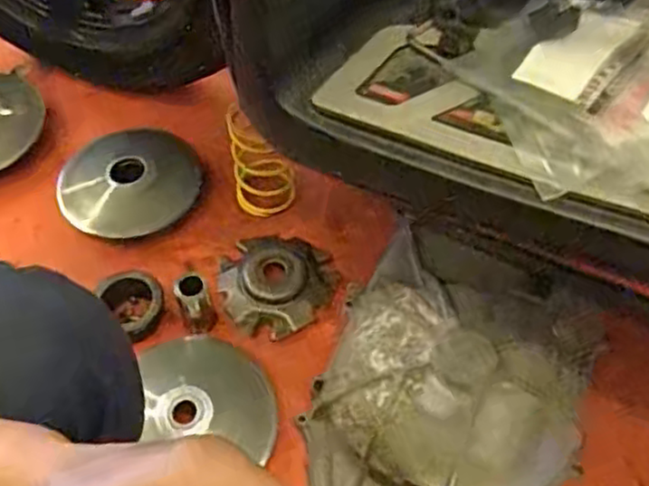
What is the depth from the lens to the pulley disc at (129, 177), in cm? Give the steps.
Edges: (56, 184), (203, 184)
Real size across the line of sight: about 16.3 cm
Apparent size = 203 - 56 = 147 px
Focal length: about 700 px
Distance = focal length * real size / apparent size = 700 * 16.3 / 147 = 77.6 cm
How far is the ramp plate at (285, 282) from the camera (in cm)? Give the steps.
Edges: (216, 279), (339, 279)
Real size across the line of sight: about 12.2 cm
Apparent size = 339 - 216 = 123 px
Distance = focal length * real size / apparent size = 700 * 12.2 / 123 = 69.4 cm
